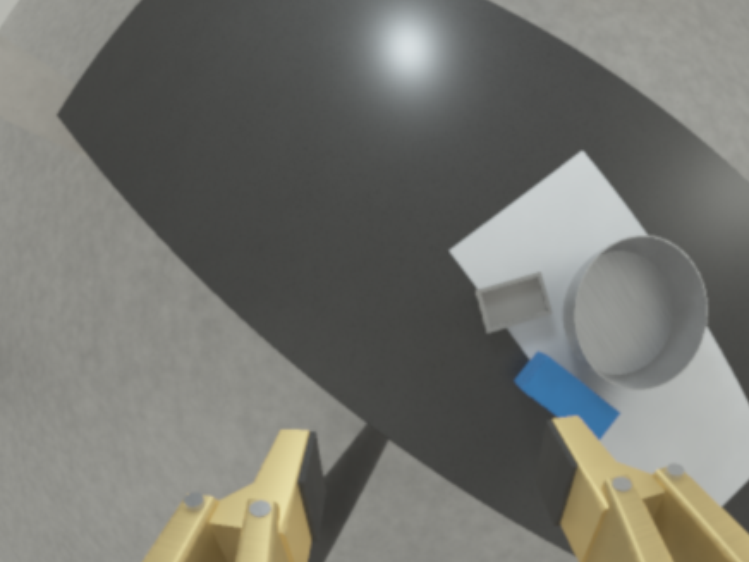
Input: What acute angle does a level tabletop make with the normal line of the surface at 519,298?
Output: ~90 degrees
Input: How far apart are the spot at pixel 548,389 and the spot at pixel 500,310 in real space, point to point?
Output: ~4.0 in
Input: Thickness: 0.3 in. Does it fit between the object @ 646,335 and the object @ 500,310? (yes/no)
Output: yes
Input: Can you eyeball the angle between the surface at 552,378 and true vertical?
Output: ~90 degrees
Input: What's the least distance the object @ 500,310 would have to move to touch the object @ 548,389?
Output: ~1.4 in
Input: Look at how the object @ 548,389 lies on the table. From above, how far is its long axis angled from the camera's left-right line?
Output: ~39 degrees
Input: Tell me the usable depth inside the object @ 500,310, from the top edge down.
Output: ~0.3 in
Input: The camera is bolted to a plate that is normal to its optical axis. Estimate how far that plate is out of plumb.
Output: ~79 degrees
